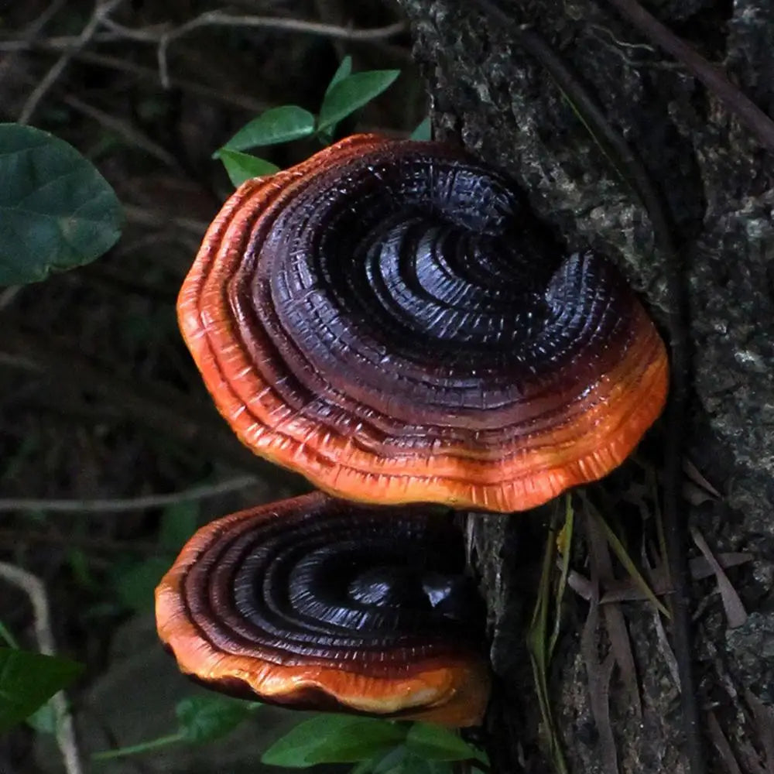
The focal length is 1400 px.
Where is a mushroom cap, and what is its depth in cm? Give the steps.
Position in the image: (418, 332)
Edge pixels: (197, 258), (658, 413)
Size in the image = √((658 - 197)² + (413 - 258)²) = 486 px
Actual size ≈ 14.8 cm
Distance from the camera = focal length × actual size / size in the image = 1400 × 14.8 / 486 = 42.6 cm
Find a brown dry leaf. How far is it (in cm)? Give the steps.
Position in the image: (612, 612)
Edge pixels: (590, 519), (638, 716)
Size in the image = √((638 - 590)² + (716 - 519)²) = 203 px
Actual size ≈ 6.8 cm
Distance from the camera = focal length × actual size / size in the image = 1400 × 6.8 / 203 = 46.9 cm
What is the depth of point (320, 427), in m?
0.41
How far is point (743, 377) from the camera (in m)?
0.42
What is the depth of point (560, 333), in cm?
41.6
